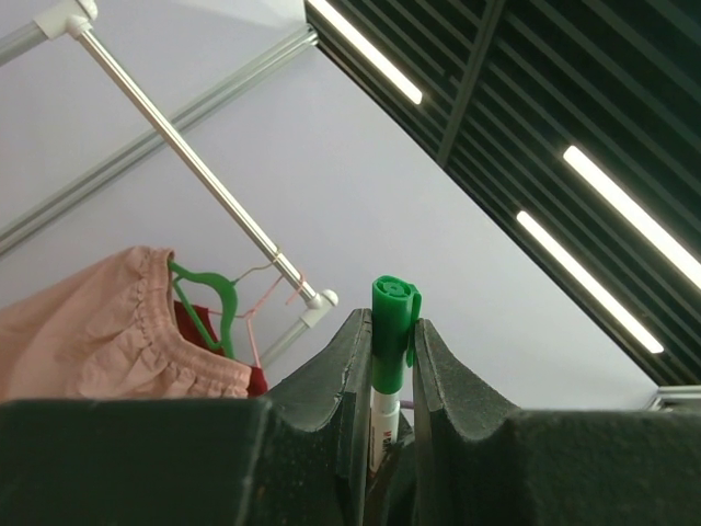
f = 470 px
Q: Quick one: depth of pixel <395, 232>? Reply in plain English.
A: 900 mm from the camera.
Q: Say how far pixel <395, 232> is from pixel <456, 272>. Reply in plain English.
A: Approximately 136 mm.
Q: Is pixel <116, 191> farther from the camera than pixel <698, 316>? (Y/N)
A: N
